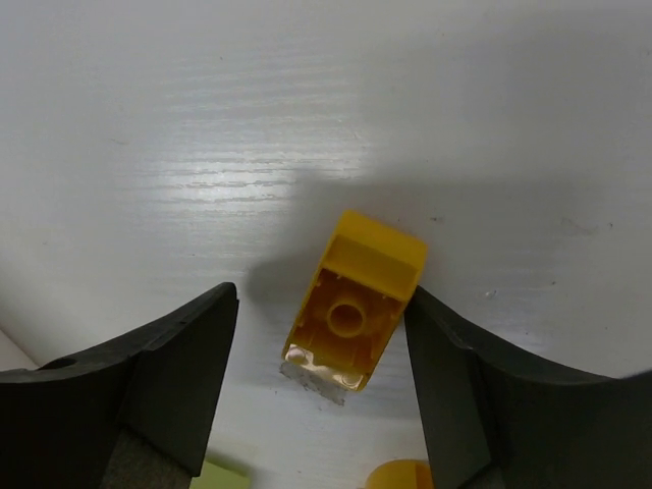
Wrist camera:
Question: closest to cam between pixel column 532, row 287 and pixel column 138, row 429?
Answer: pixel column 138, row 429

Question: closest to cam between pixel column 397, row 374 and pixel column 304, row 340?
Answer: pixel column 304, row 340

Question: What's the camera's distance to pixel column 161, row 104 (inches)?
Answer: ~5.7 in

